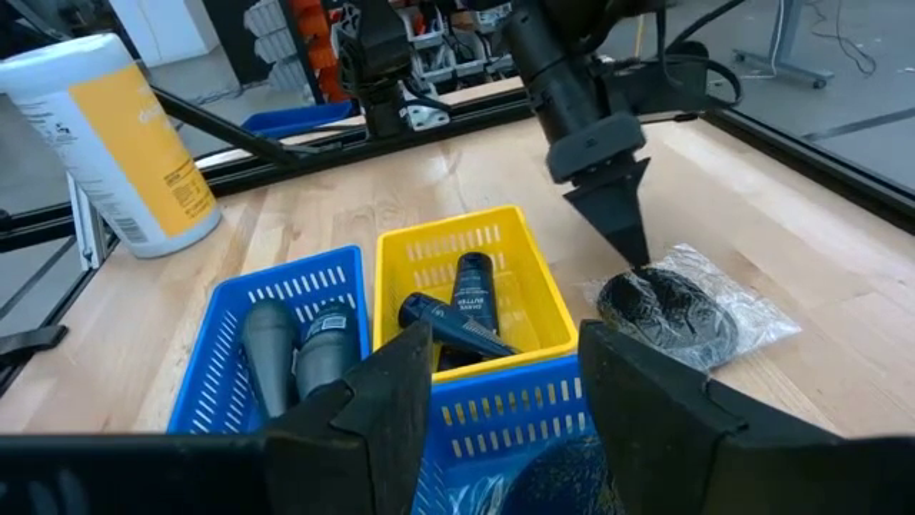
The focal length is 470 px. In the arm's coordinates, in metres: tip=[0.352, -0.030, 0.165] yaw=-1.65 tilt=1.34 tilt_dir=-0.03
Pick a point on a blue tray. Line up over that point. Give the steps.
Blue tray: pixel (503, 414)
Going straight down, the gripper lands: below the picture
Gap right in the picture ≈ -0.014 m
Gap up in the picture ≈ 0.078 m
Picture right, in the arm's axes = (cos(yaw), sin(yaw)) = (cos(-1.65), sin(-1.65)) = (-0.079, -0.997)
Picture up, in the arm's axes = (-sin(yaw), cos(yaw)) = (0.997, -0.079)
Move = gap right · picture right + gap up · picture up = -0.014 · (-0.079, -0.997) + 0.078 · (0.997, -0.079) = (0.079, 0.008) m
New position = tip + move = (0.352, -0.030) + (0.079, 0.008) = (0.431, -0.022) m
Length of the move = √(0.079² + 0.008²) = 0.079 m
Lined up already (within 0.02 m)? 0.079 ≥ 0.02, so no
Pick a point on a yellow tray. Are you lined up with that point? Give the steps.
Yellow tray: pixel (421, 249)
Going straight down, the gripper lands: below the picture
Gap right in the picture ≈ -0.065 m
Gap up in the picture ≈ 0.228 m
Picture right, in the arm's axes = (cos(yaw), sin(yaw)) = (cos(-1.65), sin(-1.65)) = (-0.079, -0.997)
Picture up, in the arm's axes = (-sin(yaw), cos(yaw)) = (0.997, -0.079)
Move = gap right · picture right + gap up · picture up = -0.065 · (-0.079, -0.997) + 0.228 · (0.997, -0.079) = (0.232, 0.047) m
New position = tip + move = (0.352, -0.030) + (0.232, 0.047) = (0.584, 0.017) m
Length of the move = √(0.232² + 0.047²) = 0.237 m
Lined up (within 0.02 m)? 0.237 ≥ 0.02, so no
